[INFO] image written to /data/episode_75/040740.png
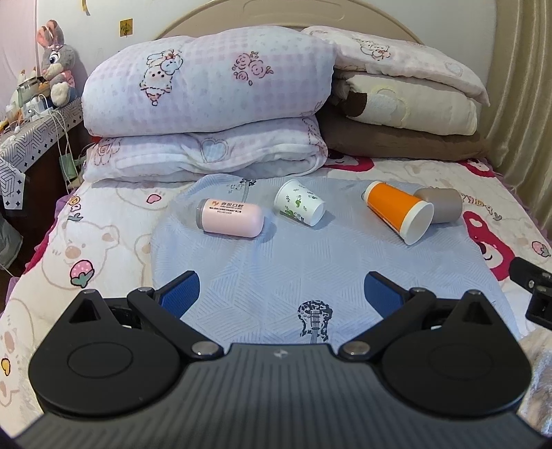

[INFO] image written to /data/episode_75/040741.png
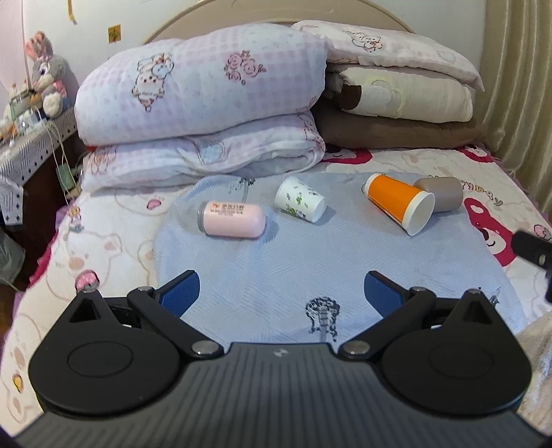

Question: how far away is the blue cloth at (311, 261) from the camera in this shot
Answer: 428 millimetres.

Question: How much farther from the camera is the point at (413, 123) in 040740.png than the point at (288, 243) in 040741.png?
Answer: 211 millimetres.

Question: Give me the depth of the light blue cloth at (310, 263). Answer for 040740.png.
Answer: 430 millimetres.

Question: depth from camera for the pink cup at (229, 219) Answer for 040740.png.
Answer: 445 millimetres.

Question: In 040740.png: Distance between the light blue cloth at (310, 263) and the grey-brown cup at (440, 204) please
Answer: 297 millimetres.

